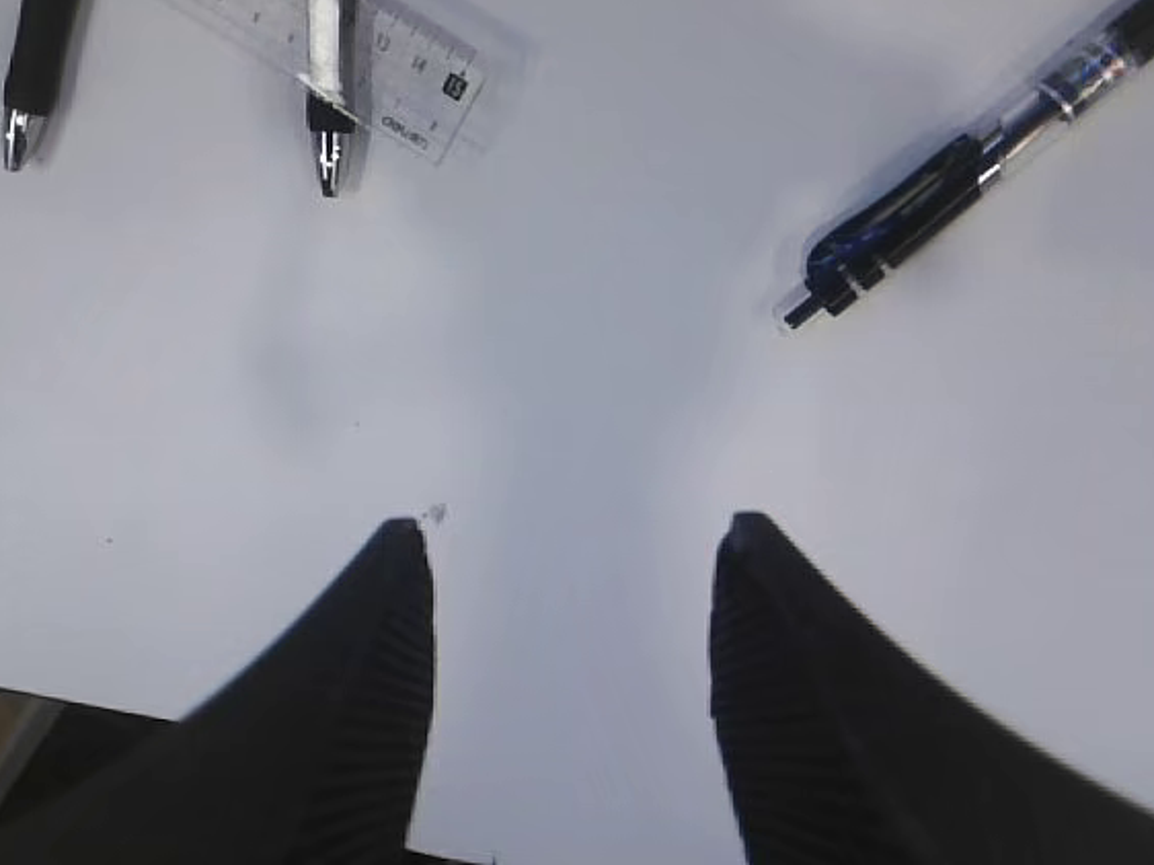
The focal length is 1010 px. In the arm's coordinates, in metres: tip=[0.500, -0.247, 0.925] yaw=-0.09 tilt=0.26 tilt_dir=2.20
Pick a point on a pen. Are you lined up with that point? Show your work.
Pen: pixel (50, 1)
Where the gripper would land: (649, 312)
Error right in the picture ≈ -0.148 m
Error up in the picture ≈ 0.075 m
Picture right, in the arm's axes = (cos(yaw), sin(yaw)) = (cos(-0.09), sin(-0.09)) = (0.996, -0.090)
Picture up, in the arm's axes = (-sin(yaw), cos(yaw)) = (0.090, 0.996)
Move = error right × picture right + error up × picture up = -0.148 × (0.996, -0.090) + 0.075 × (0.090, 0.996) = (-0.141, 0.088) m
New position = tip + move = (0.500, -0.247) + (-0.141, 0.088) = (0.359, -0.159) m
Length of the move = √((-0.141)² + 0.088²) = 0.166 m
Lined up (within 0.02 m)? 0.166 ≥ 0.02, so no
